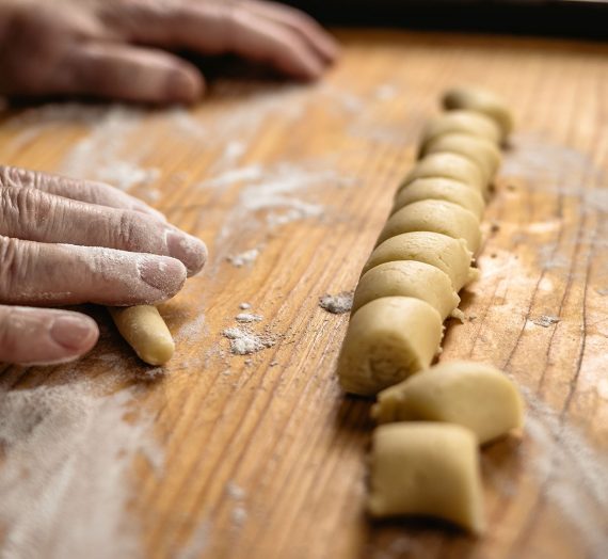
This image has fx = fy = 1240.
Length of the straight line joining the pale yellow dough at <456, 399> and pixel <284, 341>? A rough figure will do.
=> 61 mm.
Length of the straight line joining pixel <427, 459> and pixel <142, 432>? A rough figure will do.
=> 73 mm.
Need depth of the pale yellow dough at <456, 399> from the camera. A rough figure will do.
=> 296 mm.
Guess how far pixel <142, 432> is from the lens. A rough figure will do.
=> 309 mm.
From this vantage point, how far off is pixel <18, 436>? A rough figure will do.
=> 308 mm.
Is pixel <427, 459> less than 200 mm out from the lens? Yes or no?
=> No.
